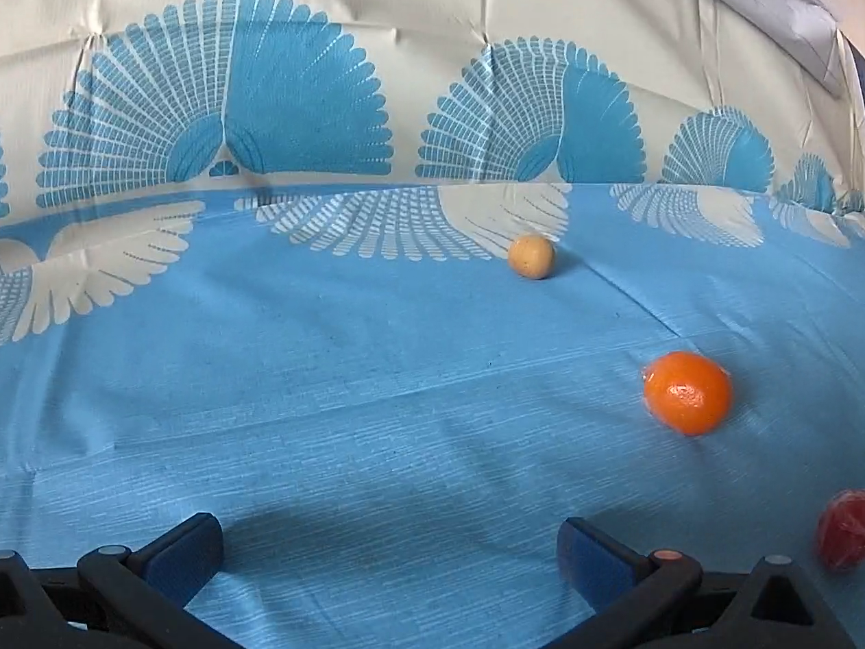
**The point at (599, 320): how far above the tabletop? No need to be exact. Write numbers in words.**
Zero centimetres

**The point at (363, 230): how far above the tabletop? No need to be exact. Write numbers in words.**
Zero centimetres

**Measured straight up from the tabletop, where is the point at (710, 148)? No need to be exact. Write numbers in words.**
Six centimetres

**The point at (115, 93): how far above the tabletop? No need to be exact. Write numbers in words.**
Eleven centimetres

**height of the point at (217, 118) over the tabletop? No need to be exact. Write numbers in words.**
Seven centimetres

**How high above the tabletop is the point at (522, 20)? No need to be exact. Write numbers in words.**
Sixteen centimetres

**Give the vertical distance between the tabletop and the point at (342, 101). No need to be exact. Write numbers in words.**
Eight centimetres

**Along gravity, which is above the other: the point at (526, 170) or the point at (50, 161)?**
The point at (50, 161)

